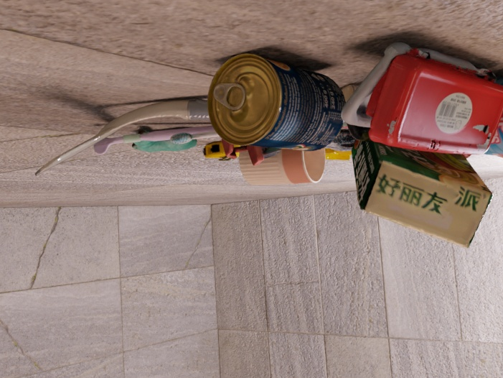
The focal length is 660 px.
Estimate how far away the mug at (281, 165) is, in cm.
99.1
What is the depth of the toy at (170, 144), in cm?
91.2
